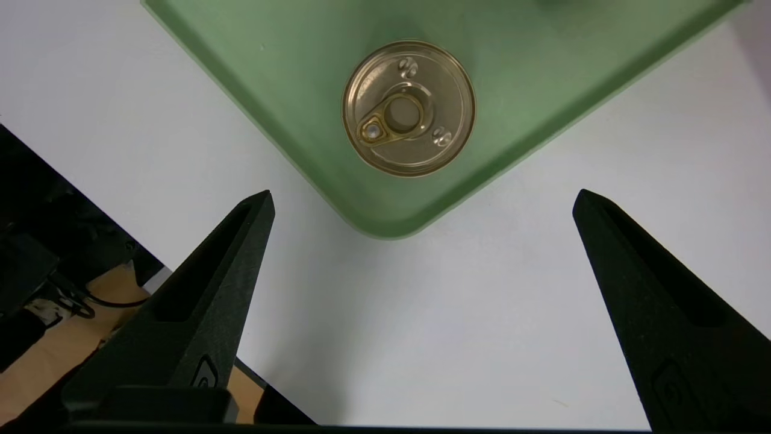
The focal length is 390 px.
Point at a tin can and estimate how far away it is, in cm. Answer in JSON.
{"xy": [408, 97], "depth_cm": 18.9}
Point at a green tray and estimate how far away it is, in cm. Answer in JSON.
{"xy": [550, 53], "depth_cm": 20.7}
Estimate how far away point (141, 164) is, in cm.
25.5
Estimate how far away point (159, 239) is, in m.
0.278
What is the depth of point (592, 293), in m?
0.267
